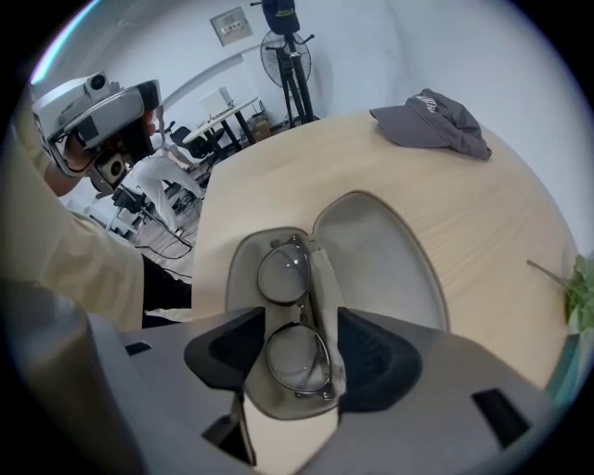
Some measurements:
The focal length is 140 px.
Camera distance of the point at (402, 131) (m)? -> 0.195 m
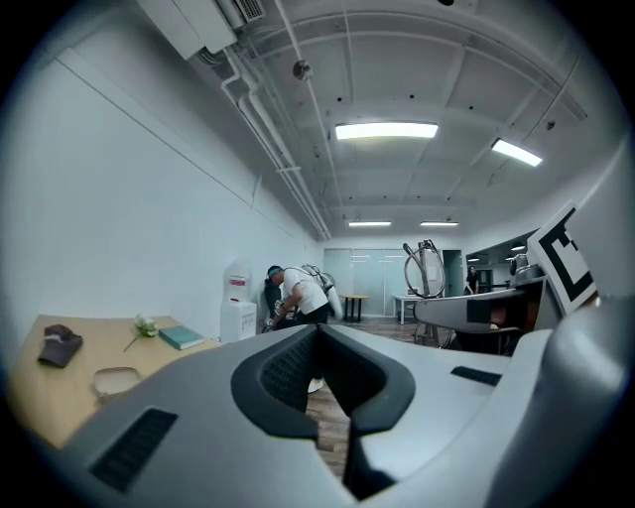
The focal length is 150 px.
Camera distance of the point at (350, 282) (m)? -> 5.363 m
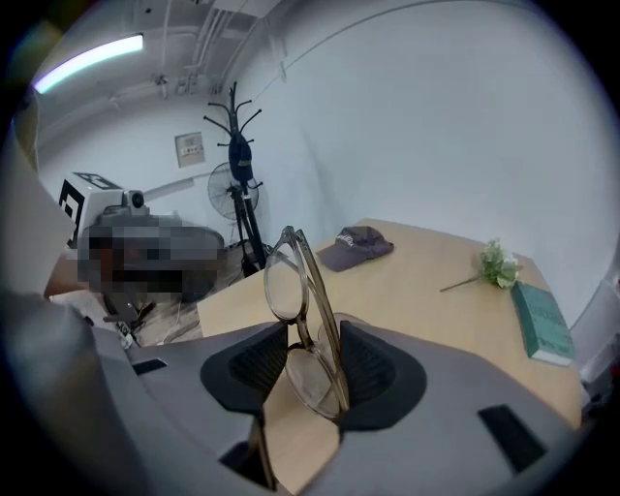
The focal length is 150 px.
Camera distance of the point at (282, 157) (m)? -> 1.461 m
